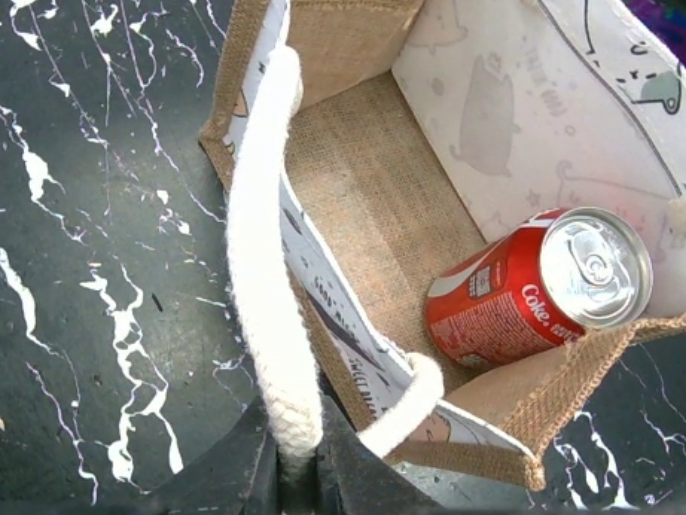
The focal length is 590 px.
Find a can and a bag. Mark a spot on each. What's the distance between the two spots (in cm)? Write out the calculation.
Can: at (572, 273), depth ≈ 24.0 cm
Bag: at (531, 98), depth ≈ 27.0 cm
Offset in the image plane ≈ 8.5 cm
Depth offset = 27.0 - 24.0 = 3.0 cm
Straight-line distance = sqrt(offset in the image plane^2 + depth offset^2) = sqrt(8.5^2 + 3.0^2) = 9.0 cm
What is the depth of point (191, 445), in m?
0.309
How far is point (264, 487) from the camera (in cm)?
9.4
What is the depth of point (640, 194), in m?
0.246
